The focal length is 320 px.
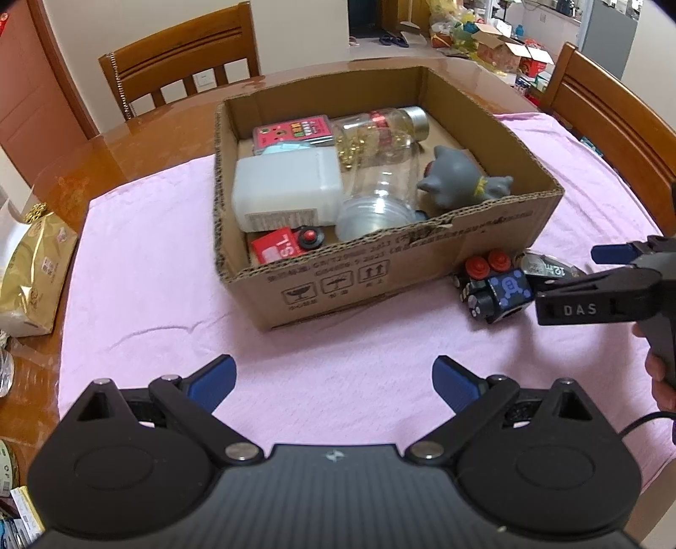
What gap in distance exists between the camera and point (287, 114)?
328 mm

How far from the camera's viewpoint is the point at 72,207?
0.33 meters

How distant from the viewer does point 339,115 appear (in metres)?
0.35

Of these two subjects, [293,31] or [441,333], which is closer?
[441,333]

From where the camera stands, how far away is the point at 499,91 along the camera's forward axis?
432mm

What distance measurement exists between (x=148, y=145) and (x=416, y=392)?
0.48 m

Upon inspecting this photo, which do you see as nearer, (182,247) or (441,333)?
(441,333)

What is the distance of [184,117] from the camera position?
415mm

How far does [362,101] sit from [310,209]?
21.1 cm

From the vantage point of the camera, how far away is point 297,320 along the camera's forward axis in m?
0.23

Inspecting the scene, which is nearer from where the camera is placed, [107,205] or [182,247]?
[182,247]

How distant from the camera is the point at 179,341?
0.23 meters

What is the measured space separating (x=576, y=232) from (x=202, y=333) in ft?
1.23

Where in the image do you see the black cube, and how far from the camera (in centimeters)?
[497,292], 20.6 centimeters

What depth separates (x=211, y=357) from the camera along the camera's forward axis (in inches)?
8.64

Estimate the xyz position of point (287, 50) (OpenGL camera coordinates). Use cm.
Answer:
(-29.7, 147.6, -157.0)

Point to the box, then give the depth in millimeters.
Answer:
(380, 270), 200 millimeters

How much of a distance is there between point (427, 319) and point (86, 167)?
0.56 meters

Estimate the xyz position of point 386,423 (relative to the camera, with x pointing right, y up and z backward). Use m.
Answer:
(0.035, -0.092, -0.192)
